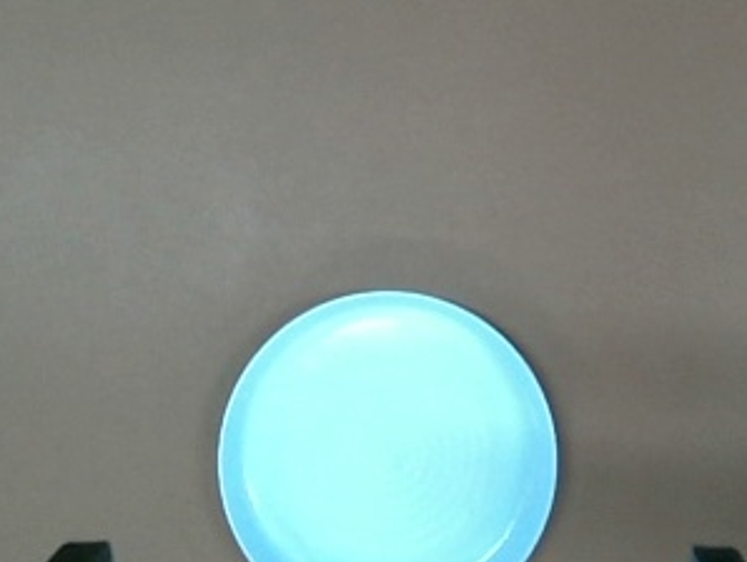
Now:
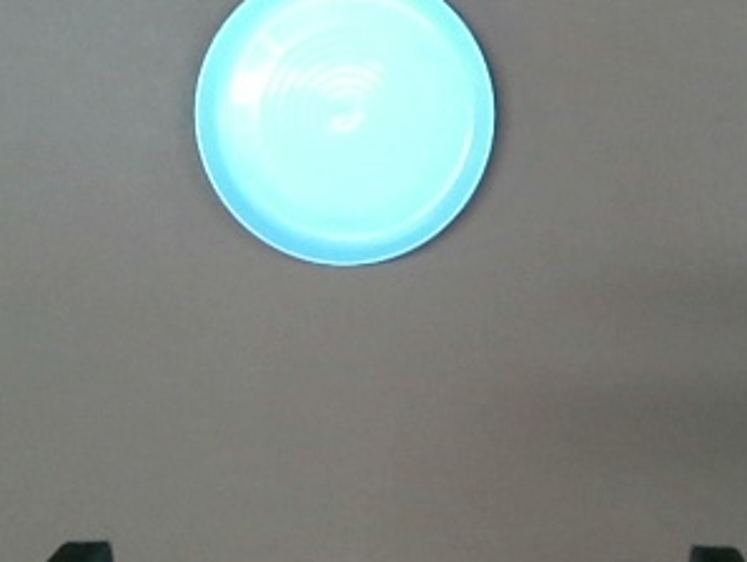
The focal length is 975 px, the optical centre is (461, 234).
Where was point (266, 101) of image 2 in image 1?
[300, 431]
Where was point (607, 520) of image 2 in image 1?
out of view
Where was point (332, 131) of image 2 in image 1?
[369, 471]
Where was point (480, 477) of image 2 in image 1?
out of view
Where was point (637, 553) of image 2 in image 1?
out of view
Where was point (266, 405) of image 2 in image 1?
out of view
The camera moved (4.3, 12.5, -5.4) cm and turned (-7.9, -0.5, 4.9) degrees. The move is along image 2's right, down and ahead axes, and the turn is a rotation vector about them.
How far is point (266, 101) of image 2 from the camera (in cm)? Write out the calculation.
Same point in image 1: (300, 431)
Lens distortion: small
Corrected for the turn = (300, 431) rotated by (7.9, 0.5, -4.9) degrees = (323, 306)
Disparity in y = 306 - 101 = 205 px
Pixels from centre = 306 - 234 = 72 px
Depth = (focal length × move down - pixels from centre × move ahead) / disparity = (975 × 12.5 - 72 × (-5.4)) / 205 = (12187.5 - (-388.8)) / 205 = 12576.3 / 205 = 61.3 cm
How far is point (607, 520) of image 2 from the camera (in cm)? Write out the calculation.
Same point in image 1: out of view, so can't triangulate
Estimated depth ≈ 63.7 cm
